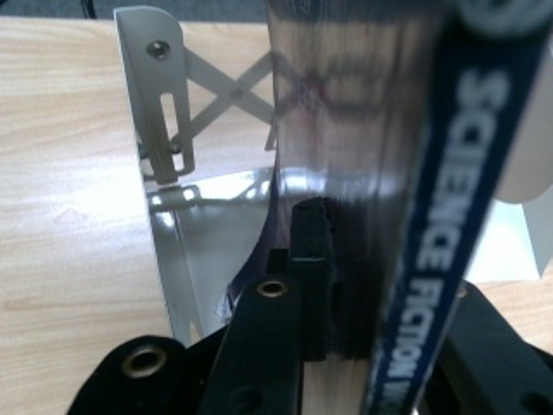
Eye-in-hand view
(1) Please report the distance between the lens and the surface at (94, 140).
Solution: 30.4 cm
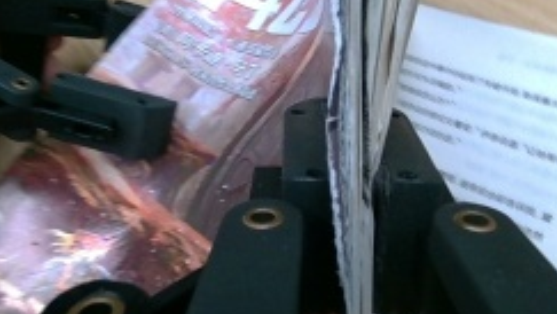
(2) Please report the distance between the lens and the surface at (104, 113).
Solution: 16.9 cm
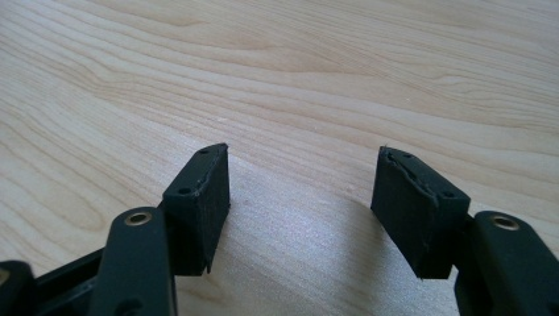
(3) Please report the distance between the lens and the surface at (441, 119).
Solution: 14.3 cm
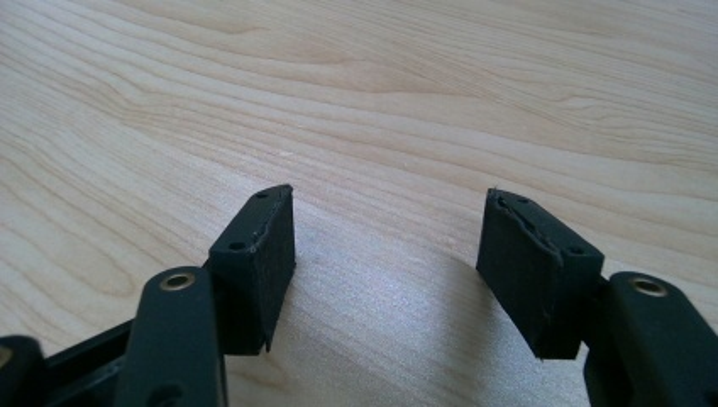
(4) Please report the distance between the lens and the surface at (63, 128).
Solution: 13.3 cm
